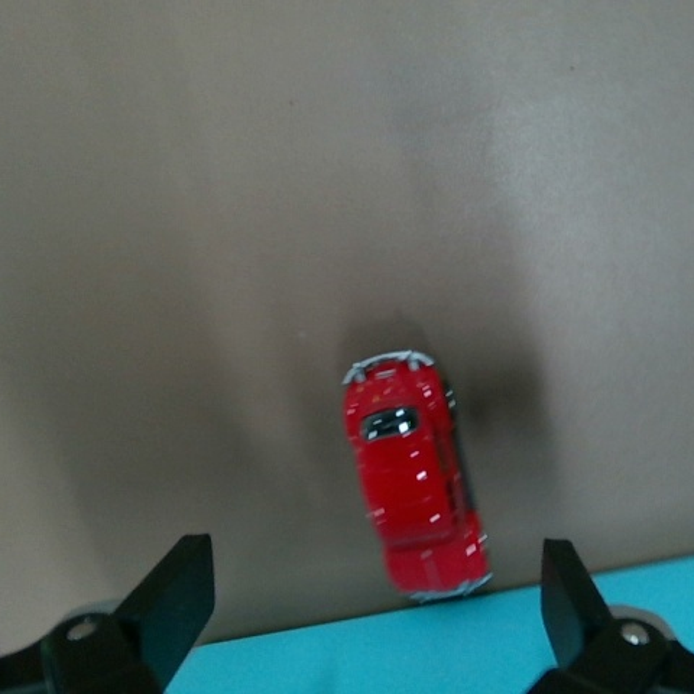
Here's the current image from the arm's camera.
- the blue box located at 532,645 lateral displacement from the jaws: 5.7 centimetres right
- the blue box located at 532,645 depth along approach from the gripper tips: 5.4 centimetres
- the red beetle toy located at 414,477 offset from gripper (L/R): 0.9 centimetres right
- vertical aim offset for the blue box located at 532,645, gripper frame: 6.7 centimetres down
